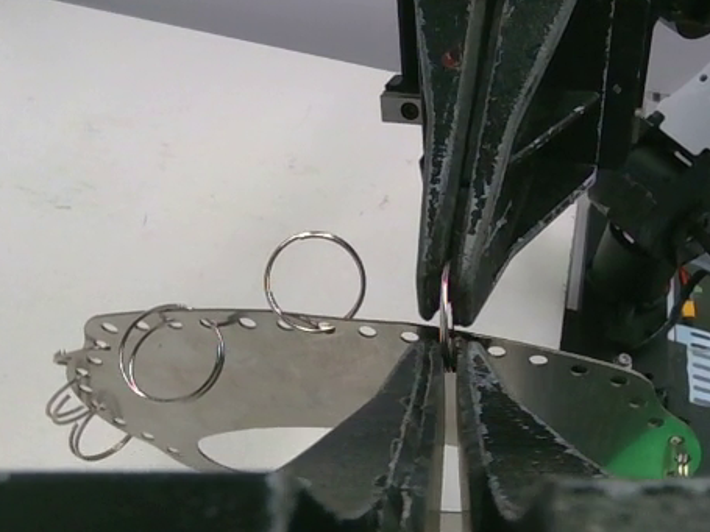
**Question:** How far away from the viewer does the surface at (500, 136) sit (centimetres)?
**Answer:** 14.6 centimetres

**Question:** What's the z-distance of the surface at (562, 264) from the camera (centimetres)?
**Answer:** 55.0 centimetres

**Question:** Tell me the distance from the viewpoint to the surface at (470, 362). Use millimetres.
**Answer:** 123 millimetres

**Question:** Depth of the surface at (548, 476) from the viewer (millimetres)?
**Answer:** 74 millimetres

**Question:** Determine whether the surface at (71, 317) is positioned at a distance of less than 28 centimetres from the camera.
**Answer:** No

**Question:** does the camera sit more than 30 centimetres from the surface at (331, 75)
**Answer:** Yes

